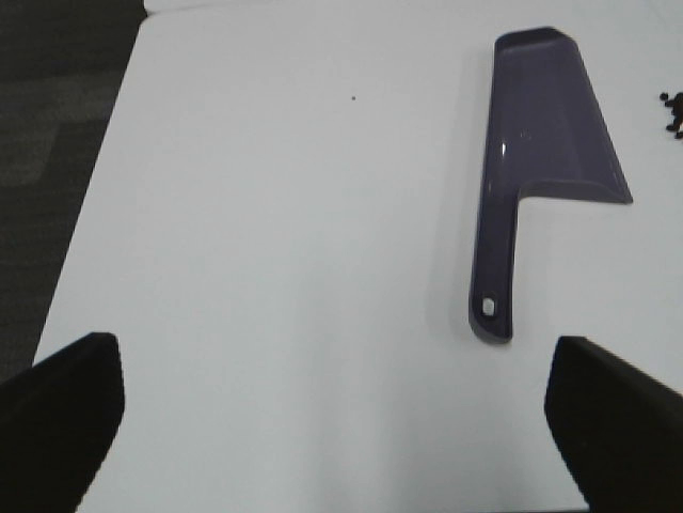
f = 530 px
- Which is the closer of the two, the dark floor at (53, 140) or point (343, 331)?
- Point (343, 331) is nearer.
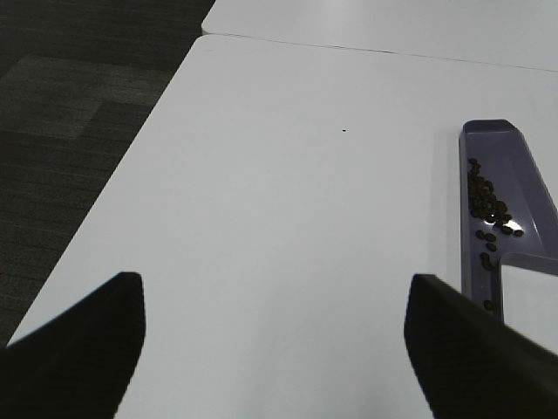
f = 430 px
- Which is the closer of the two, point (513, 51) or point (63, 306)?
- Point (63, 306) is nearer.
